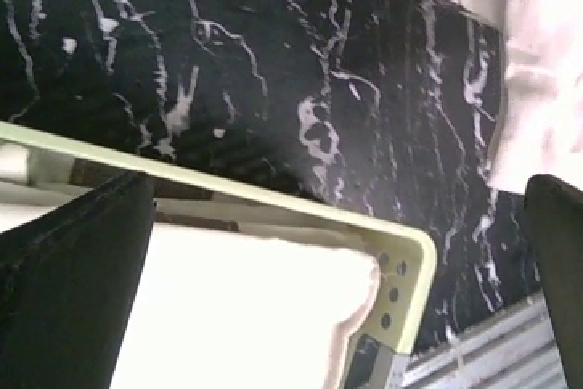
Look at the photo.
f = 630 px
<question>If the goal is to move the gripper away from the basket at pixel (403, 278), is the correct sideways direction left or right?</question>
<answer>Left.</answer>
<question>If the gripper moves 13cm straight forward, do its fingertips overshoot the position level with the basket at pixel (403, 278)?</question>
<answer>Yes.</answer>
